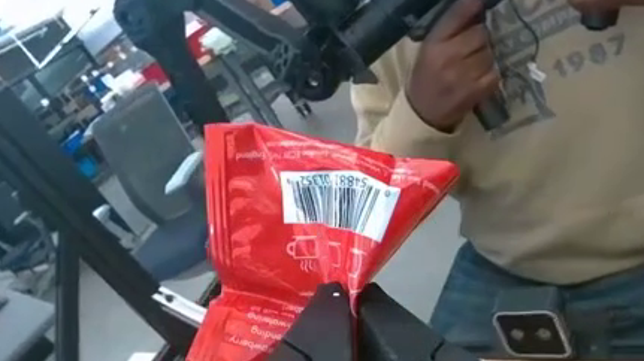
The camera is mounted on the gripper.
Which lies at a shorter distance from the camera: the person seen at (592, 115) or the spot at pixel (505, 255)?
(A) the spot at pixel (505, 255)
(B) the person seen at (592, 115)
B
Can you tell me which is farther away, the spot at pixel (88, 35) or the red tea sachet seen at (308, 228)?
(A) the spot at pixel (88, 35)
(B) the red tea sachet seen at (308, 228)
A
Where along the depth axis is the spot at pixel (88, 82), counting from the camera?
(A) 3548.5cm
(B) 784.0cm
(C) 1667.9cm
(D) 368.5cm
D
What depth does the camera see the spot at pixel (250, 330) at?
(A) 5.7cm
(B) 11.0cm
B
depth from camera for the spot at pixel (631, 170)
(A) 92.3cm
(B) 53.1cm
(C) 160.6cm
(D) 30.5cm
B
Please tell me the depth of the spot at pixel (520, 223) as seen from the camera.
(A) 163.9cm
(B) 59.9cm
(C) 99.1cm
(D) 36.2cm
B
